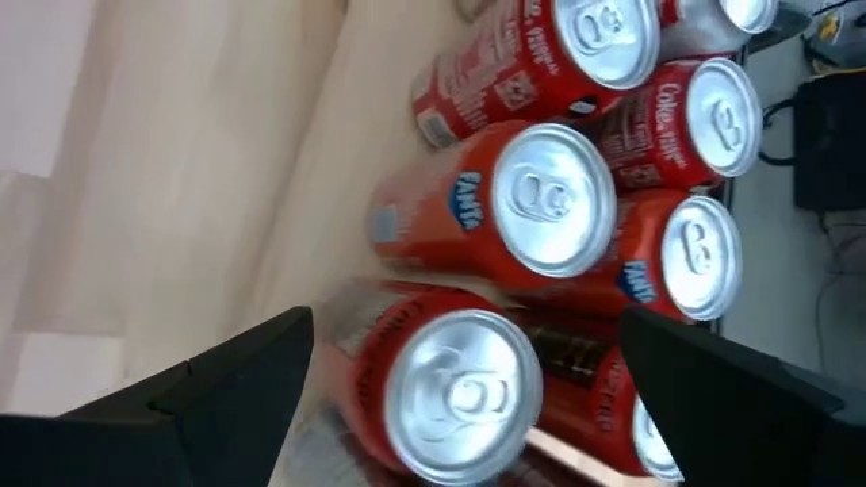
Input: How far is the red can at pixel (551, 56) in front of your fingers, counting only the direction they point in m?
Output: 0.081 m
Input: Which horizontal and vertical shift centers the end effector on the red can at pixel (551, 56) in m?
Output: 0.034 m right / 0.065 m up
